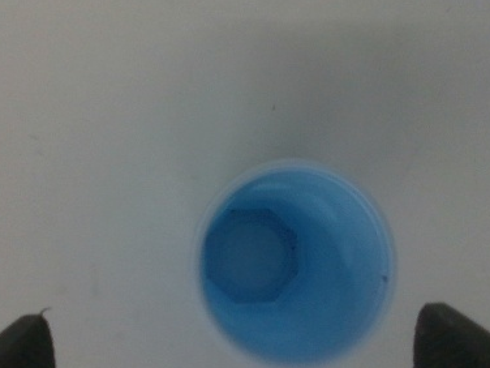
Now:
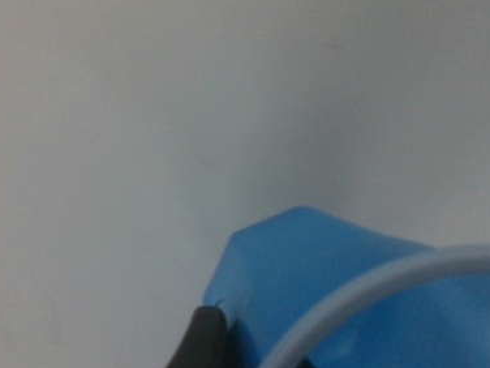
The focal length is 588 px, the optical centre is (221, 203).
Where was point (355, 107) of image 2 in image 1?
[319, 150]
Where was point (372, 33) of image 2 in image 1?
[331, 101]
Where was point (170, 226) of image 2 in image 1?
[188, 226]
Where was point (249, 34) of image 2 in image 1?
[247, 98]
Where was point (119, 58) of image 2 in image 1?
[159, 109]
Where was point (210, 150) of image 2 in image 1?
[218, 174]
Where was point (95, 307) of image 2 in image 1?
[133, 281]
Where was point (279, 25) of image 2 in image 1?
[268, 93]
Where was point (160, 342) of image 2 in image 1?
[177, 309]
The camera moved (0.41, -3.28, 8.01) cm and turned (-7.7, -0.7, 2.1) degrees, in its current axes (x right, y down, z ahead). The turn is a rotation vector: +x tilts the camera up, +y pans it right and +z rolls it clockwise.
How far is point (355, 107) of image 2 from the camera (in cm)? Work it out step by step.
In image 1: (319, 150)
Lens distortion: small
Corrected for the turn = (319, 150) rotated by (7.7, 0.7, -2.1) degrees = (325, 65)
Shift in y = 65 - 107 = -42 px
Pixels from centre = 65 - 203 = -138 px
Depth = (focal length * move down - pixels from centre * move ahead) / shift = (588 * (-3.28) - (-138) * 8.01) / (-42) = (-1928.64 - (-1105.38)) / (-42) = -823.26 / (-42) = 19.6 cm
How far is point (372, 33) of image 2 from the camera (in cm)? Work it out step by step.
In image 1: (331, 101)
Lens distortion: small
Corrected for the turn = (331, 101) rotated by (7.7, 0.7, -2.1) degrees = (337, 12)
Shift in x = 337 - 372 = -35 px
Pixels from centre = 337 - 221 = 116 px
Depth = (focal length * move right - pixels from centre * move ahead) / shift = (588 * 0.41 - 116 * 8.01) / (-35) = (241.08 - 929.16) / (-35) = -688.08 / (-35) = 19.7 cm
